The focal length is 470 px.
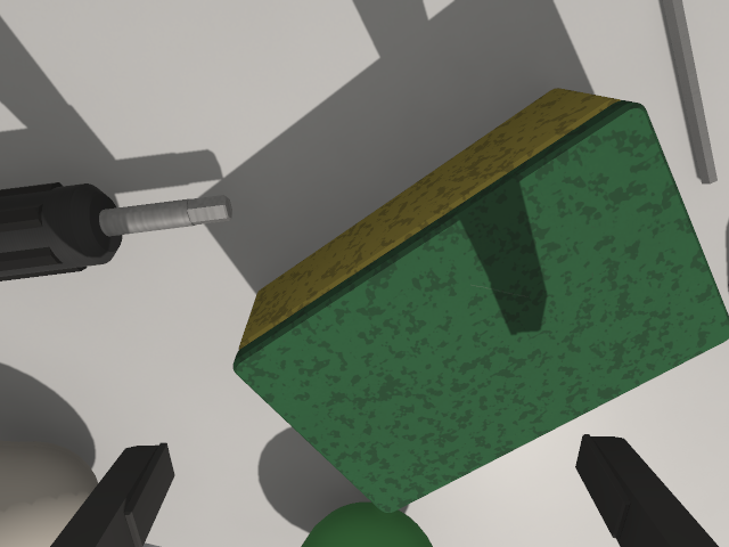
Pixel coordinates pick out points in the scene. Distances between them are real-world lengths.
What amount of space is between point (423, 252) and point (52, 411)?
0.150m

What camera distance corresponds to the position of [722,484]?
20.2cm

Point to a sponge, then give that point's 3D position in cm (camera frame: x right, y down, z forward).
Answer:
(489, 301), at (3.0, 0.7, 11.0)

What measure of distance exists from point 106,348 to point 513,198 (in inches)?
5.43

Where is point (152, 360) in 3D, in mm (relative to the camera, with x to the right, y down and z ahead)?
(-73, 30, 160)

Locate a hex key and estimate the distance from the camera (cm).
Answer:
[690, 89], 12.6 cm

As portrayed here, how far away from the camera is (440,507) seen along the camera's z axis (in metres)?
0.200

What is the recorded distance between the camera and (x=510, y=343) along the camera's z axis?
0.381ft

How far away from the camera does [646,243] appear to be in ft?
0.347

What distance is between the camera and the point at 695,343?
119 mm

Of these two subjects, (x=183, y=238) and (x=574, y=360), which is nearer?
(x=574, y=360)

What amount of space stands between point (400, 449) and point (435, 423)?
0.013 metres

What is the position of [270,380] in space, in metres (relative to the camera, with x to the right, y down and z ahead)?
(-0.024, 0.027, 0.117)

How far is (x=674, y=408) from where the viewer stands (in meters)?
0.181

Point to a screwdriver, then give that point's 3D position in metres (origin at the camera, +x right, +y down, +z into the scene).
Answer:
(39, 230), at (-0.080, -0.011, 0.116)

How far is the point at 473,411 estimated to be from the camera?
12.5 centimetres

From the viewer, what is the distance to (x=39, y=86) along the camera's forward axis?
4.80 inches

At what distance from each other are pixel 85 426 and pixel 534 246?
0.549 feet
